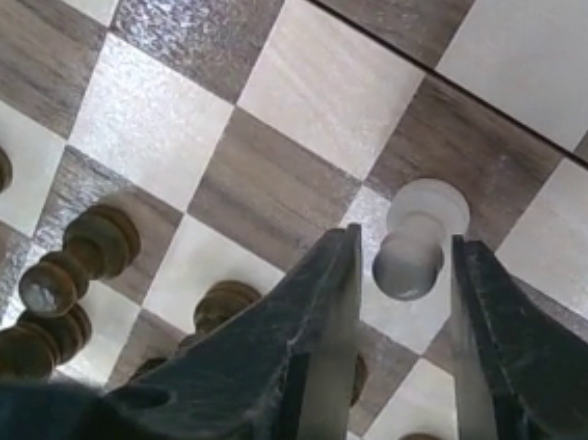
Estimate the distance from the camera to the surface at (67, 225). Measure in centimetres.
approx. 19.8 centimetres

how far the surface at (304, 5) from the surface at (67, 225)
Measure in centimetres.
approx. 8.1 centimetres

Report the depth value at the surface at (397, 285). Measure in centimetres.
approx. 14.5 centimetres

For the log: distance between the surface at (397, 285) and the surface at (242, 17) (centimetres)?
approx. 6.1 centimetres

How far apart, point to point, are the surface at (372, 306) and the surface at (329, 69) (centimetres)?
approx. 5.4 centimetres

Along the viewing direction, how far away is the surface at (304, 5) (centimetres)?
approx. 15.4 centimetres

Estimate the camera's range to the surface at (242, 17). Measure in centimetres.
approx. 16.0 centimetres

